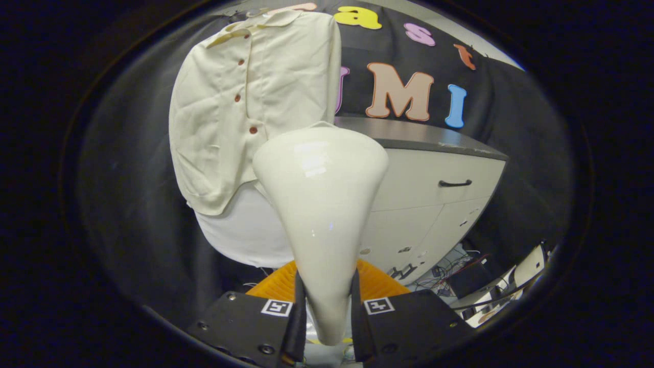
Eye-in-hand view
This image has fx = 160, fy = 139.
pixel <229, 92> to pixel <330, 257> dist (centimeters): 32.8
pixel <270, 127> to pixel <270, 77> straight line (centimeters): 10.8
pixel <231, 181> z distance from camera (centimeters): 28.2
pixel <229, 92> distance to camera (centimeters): 20.2
